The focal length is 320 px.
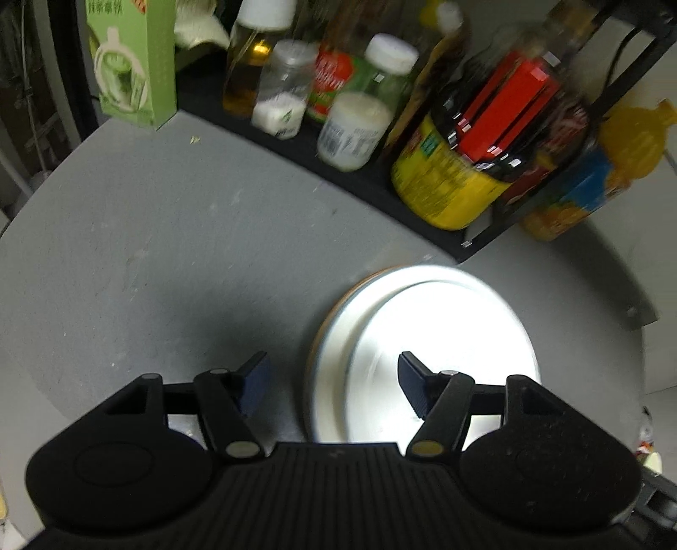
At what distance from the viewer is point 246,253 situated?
237 millimetres

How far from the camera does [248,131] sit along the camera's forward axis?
269 mm

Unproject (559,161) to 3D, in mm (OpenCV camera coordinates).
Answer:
(268, -142, 298)

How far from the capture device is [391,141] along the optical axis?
0.276m

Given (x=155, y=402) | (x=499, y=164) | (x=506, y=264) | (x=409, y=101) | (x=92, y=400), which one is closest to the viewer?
(x=155, y=402)

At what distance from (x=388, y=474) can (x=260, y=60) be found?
29.6cm

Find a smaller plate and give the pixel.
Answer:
(444, 330)

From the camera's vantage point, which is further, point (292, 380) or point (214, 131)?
point (214, 131)

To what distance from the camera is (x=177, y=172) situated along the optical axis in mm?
242

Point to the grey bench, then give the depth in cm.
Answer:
(148, 254), 21.0 cm

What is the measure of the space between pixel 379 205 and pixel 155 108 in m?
0.232

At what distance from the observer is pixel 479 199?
238mm

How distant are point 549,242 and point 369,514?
0.463 meters

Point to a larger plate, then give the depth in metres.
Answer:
(338,334), 0.193 metres

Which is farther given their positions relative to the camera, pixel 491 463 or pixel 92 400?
pixel 92 400

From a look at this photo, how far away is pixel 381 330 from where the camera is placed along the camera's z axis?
0.199 metres

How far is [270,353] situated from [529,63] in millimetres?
264

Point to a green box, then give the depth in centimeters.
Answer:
(135,63), 18.2 centimeters

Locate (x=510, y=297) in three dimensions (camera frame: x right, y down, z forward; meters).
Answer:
(0.189, 0.020, 0.312)

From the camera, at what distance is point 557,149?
0.283 meters

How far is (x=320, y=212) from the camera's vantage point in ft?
0.895
